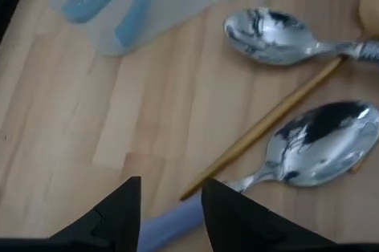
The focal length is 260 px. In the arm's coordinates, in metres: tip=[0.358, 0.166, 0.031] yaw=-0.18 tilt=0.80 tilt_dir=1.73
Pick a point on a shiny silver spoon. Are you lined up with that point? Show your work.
Shiny silver spoon: pixel (319, 148)
Spot straight below the gripper: (191, 205)
Error right in the picture: about 0.064 m
Error up in the picture: about 0.023 m
Picture right, in the arm's axes = (cos(yaw), sin(yaw)) = (cos(-0.18), sin(-0.18)) = (0.984, -0.179)
Picture up, in the arm's axes = (-sin(yaw), cos(yaw)) = (0.179, 0.984)
Move = error right * picture right + error up * picture up = 0.064 * (0.984, -0.179) + 0.023 * (0.179, 0.984) = (0.067, 0.011) m
Target = tip + move = (0.358, 0.166) + (0.067, 0.011) = (0.425, 0.177) m
Length of the move = sqrt(0.067^2 + 0.011^2) = 0.068 m
Lined up (within 0.02 m)? 0.068 >= 0.02, so no
